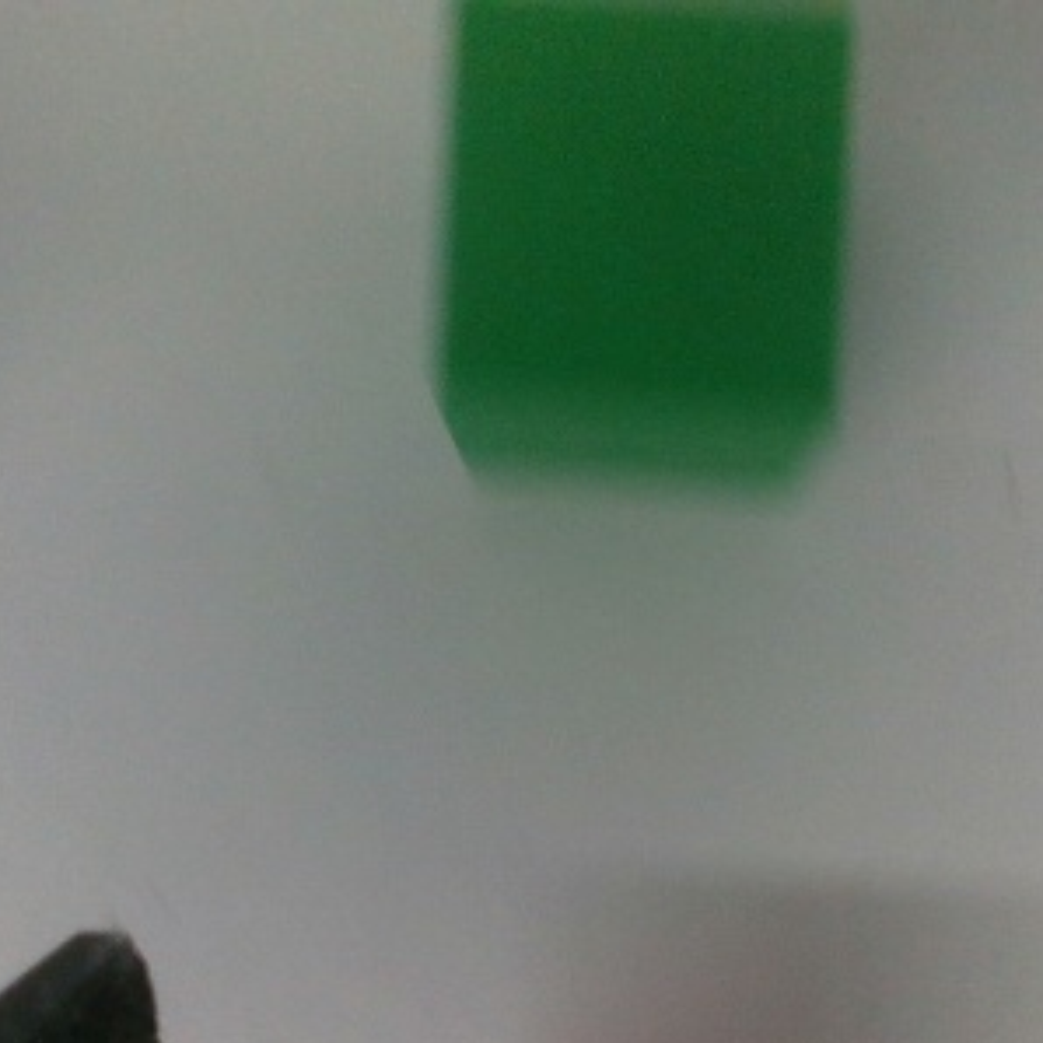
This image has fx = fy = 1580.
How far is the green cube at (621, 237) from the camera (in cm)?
19.3
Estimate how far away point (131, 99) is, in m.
0.250
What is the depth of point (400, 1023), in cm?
24.0
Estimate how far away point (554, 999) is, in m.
0.241
